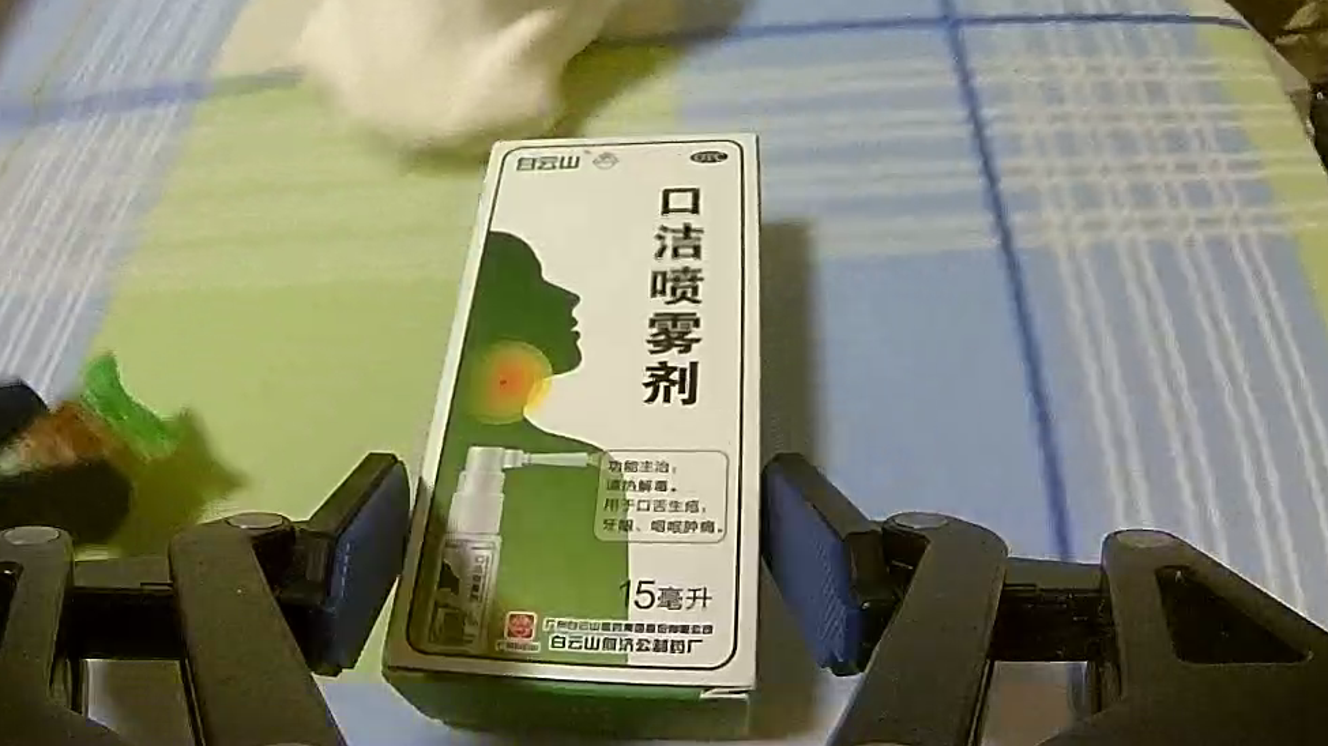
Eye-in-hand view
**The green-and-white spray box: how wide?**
5 cm

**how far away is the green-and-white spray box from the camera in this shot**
15 cm

